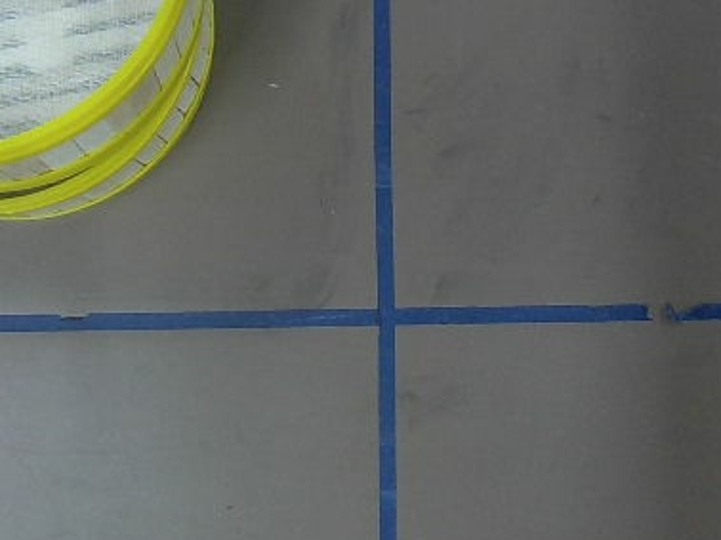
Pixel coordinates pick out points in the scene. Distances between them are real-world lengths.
* **point (622, 231) distance from point (409, 296):** 13.1 cm.
* **point (403, 103) camera depth:** 51.4 cm.
* **point (63, 413) range from camera:** 50.4 cm.
* **point (685, 374) camera range:** 52.8 cm.
* **Distance (point (685, 374), point (63, 413)):** 36.4 cm.
* **lens-to-point (409, 296) distance:** 51.7 cm.
